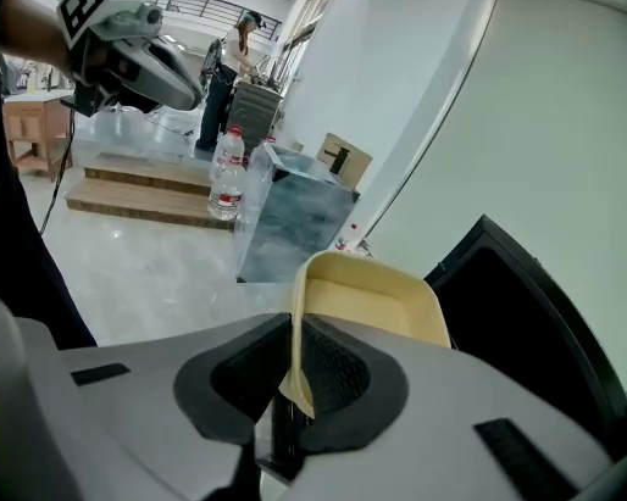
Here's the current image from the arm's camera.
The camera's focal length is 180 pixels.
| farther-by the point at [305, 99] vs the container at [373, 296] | 1.51 metres |
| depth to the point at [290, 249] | 1.13 metres |
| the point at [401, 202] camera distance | 1.07 metres |
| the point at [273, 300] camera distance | 1.24 metres |
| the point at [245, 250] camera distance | 1.04 metres |
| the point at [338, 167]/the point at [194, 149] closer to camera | The point at [338, 167] |
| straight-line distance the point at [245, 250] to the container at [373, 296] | 0.98 metres |
